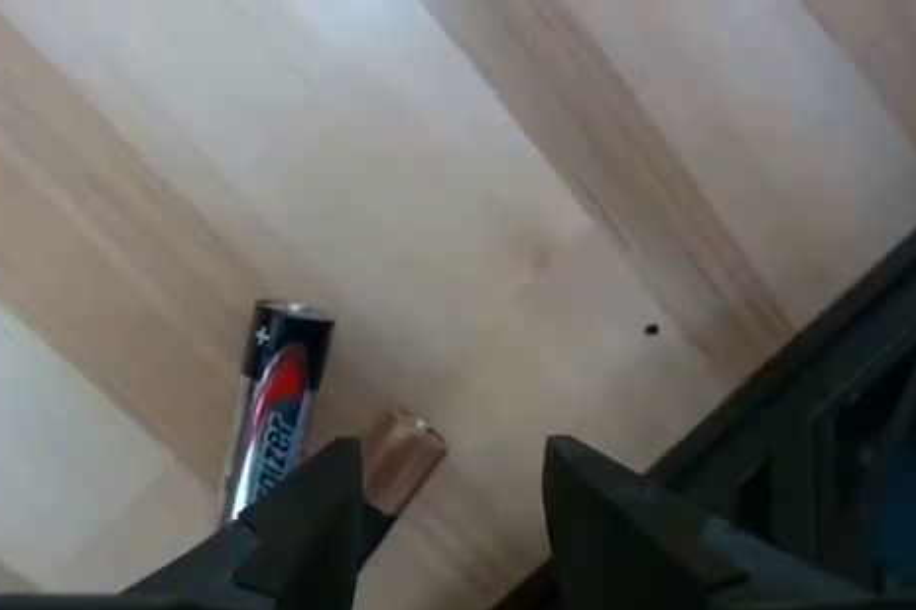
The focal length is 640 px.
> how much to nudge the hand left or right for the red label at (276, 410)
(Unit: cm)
3.0 cm left
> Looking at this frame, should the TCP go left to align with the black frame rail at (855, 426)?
No
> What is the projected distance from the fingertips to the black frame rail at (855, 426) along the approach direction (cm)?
About 0.7 cm
